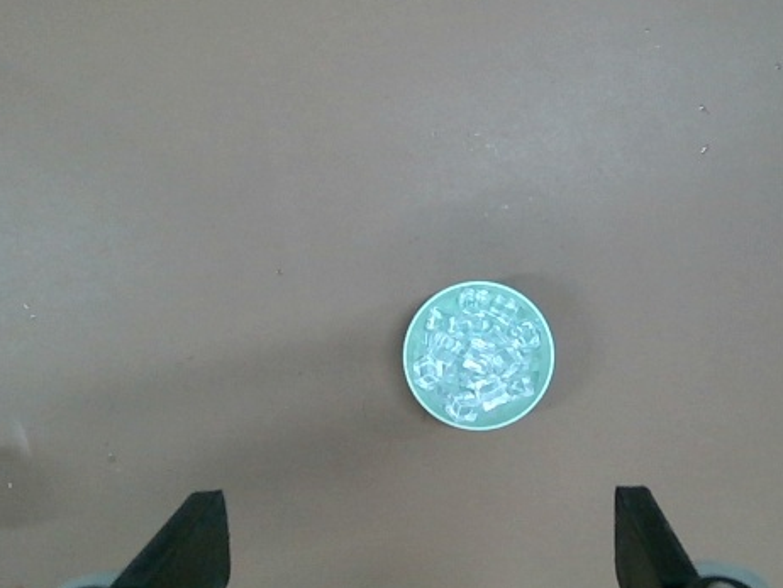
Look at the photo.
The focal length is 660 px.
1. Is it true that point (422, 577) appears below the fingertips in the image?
Yes.
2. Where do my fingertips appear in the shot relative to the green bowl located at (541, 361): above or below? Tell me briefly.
In the shot, the fingertips are below the green bowl located at (541, 361).
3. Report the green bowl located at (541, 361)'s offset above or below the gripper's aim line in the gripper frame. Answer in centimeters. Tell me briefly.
Move the gripper 7.8 centimeters down.
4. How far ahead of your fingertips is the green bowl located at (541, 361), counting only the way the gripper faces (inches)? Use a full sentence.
Ignoring sideways offset, the green bowl located at (541, 361) is ahead of the fingertips along the approach axis by 16.4 inches.
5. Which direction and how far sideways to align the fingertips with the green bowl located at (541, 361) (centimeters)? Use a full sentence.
The side-to-side move that centers the gripper on the green bowl located at (541, 361) is 8.3 centimeters right.
